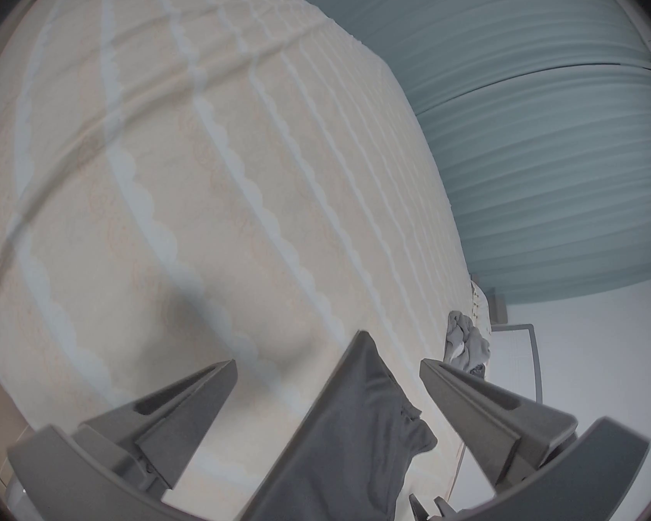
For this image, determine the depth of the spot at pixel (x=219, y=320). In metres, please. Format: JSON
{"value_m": 0.117}
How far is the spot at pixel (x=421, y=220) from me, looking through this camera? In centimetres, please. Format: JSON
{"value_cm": 46.9}
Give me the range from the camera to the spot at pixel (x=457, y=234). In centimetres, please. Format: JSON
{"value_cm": 100.5}
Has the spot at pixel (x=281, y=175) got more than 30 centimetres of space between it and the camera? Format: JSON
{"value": false}
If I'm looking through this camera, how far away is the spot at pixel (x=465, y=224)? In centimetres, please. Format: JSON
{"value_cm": 129.6}
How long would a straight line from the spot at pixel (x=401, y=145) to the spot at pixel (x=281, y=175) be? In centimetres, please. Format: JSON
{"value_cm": 46.9}
